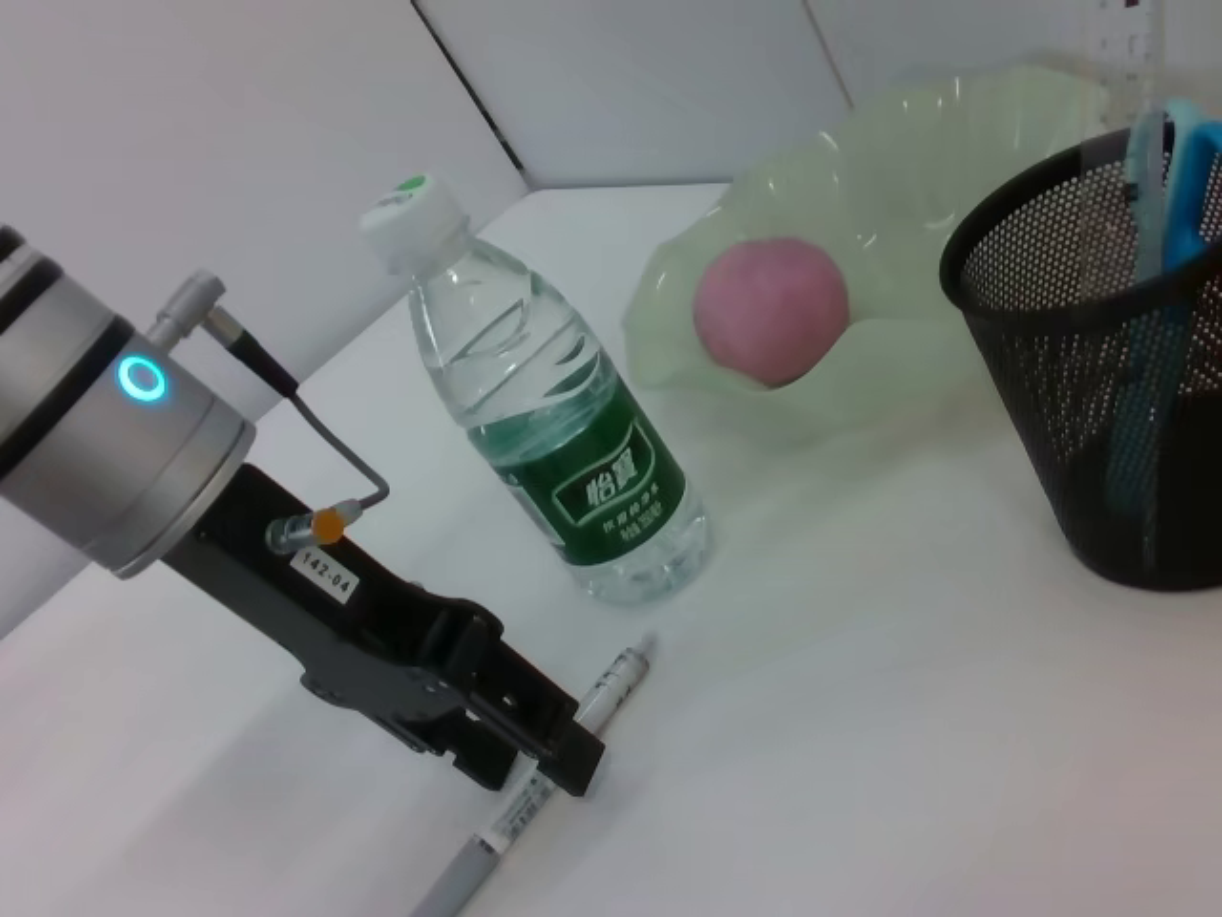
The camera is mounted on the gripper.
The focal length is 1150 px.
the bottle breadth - 2.3 in
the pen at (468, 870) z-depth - 15.0 in
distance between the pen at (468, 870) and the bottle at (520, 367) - 6.6 in
